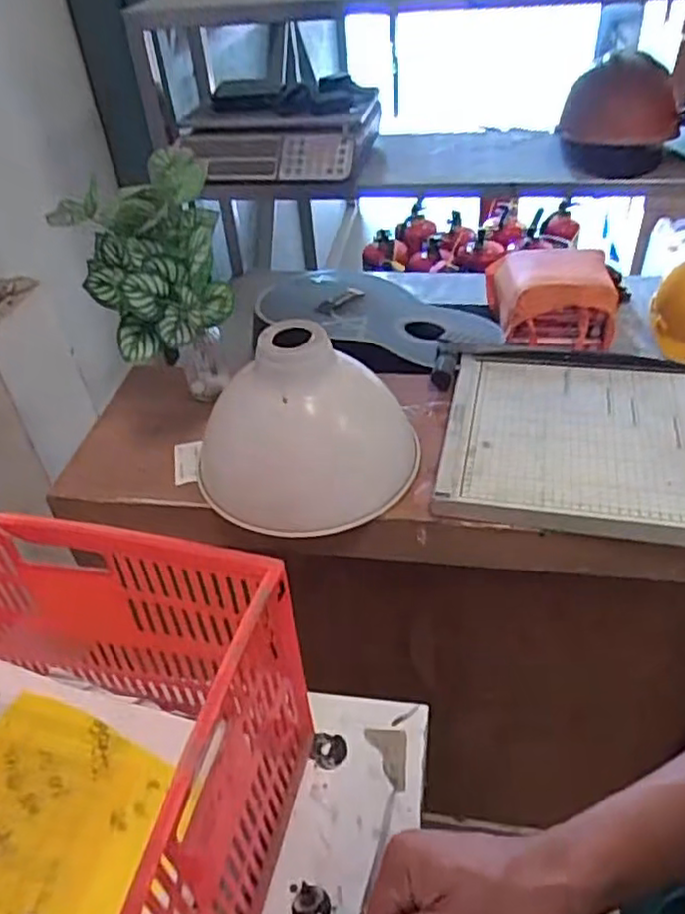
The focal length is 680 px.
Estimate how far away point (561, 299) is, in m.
1.291
